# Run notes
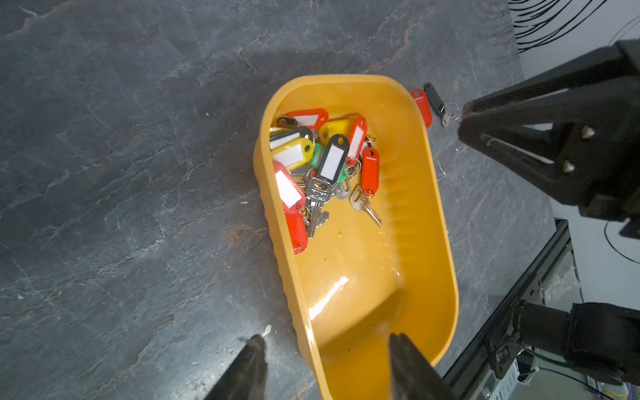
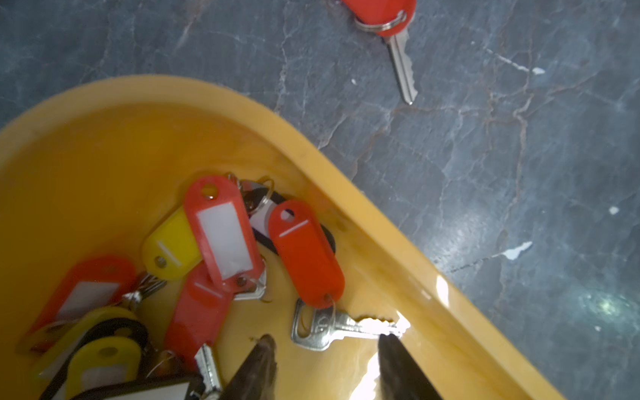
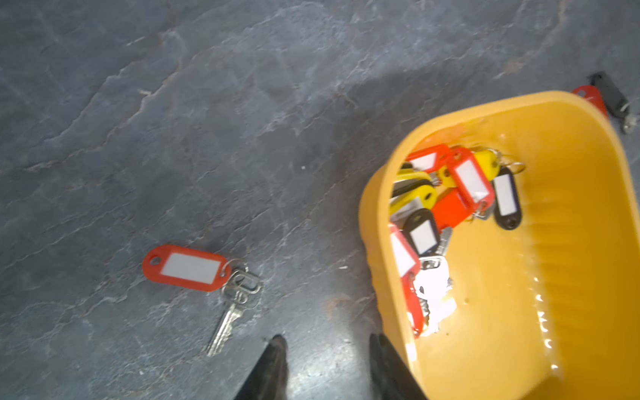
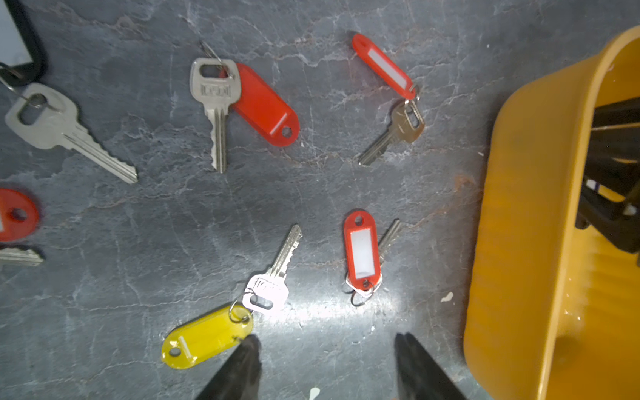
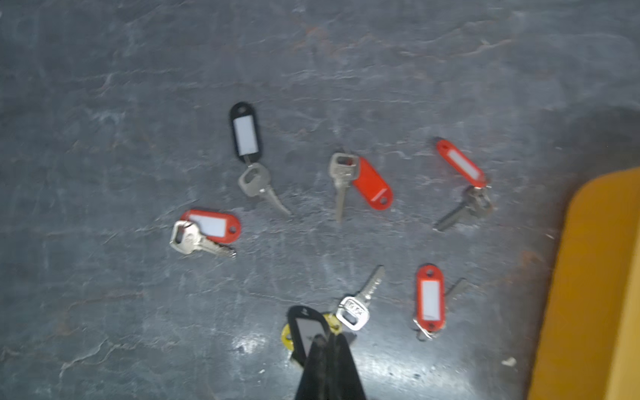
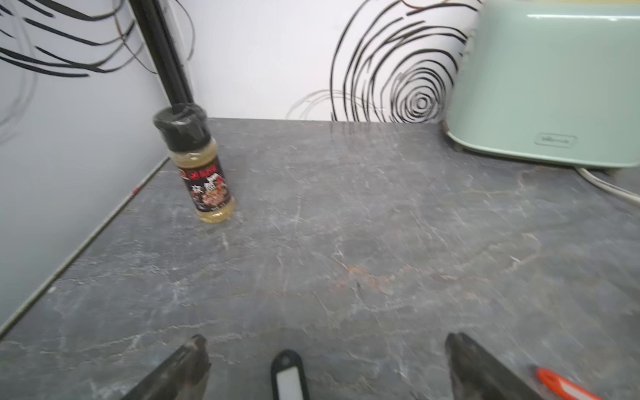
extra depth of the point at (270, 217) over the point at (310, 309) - 74 mm.
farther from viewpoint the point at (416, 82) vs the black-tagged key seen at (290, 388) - The point at (416, 82).
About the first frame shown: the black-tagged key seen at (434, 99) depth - 350 mm.
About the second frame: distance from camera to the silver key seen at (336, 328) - 119 mm.
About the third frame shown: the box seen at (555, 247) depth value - 187 mm.
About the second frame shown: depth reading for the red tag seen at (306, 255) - 112 mm.
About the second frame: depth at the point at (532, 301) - 126 mm.
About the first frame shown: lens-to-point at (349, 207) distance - 265 mm.
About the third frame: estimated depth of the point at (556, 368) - 200 mm.
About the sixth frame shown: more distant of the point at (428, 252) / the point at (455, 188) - The point at (455, 188).
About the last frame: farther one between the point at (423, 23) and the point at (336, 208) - The point at (423, 23).
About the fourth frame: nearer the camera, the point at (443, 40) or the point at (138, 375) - The point at (138, 375).
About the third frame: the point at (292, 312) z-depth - 172 mm.
